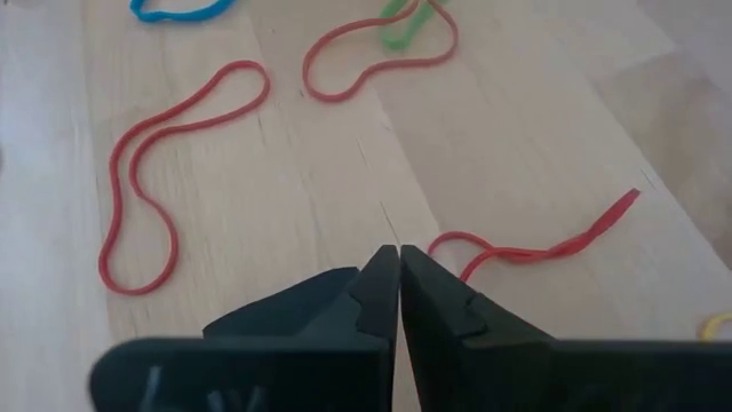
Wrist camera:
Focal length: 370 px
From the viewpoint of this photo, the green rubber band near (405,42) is 19.2 cm away.
